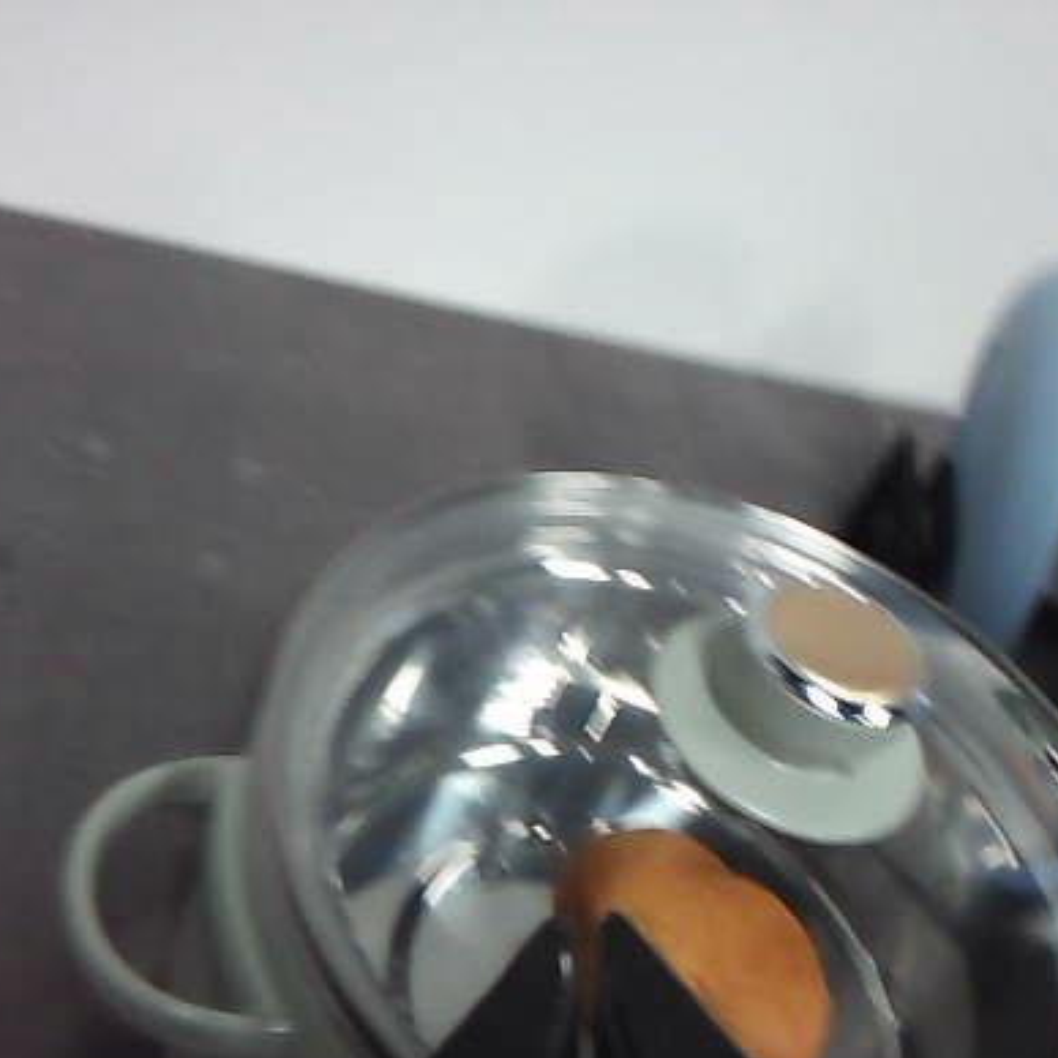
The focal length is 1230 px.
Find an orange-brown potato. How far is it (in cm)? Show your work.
Location: (715, 925)
Edges: (557, 884), (829, 1011)
Size in the image = √((829 - 557)² + (1011 - 884)²) = 300 px
Real size ≈ 8.4 cm
Depth = focal length × real size / size in the image = 1230 × 8.4 / 300 = 34.4 cm
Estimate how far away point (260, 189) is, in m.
0.703
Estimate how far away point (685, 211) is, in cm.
77.6
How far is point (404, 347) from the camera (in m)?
0.718
